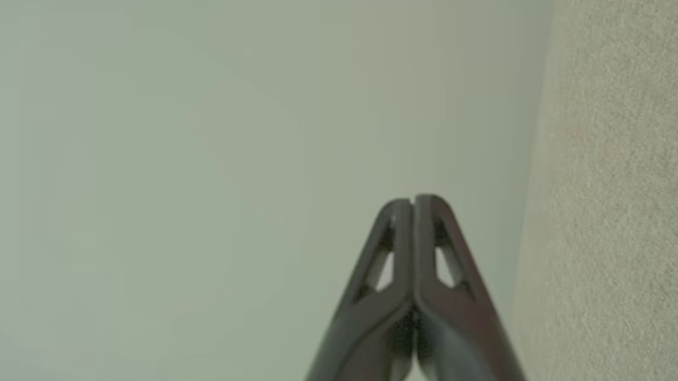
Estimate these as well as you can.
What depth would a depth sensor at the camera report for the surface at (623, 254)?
Approximately 10.4 inches
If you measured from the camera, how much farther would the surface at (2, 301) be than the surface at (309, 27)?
Approximately 10.2 inches
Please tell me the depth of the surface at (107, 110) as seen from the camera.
Approximately 30.9 inches
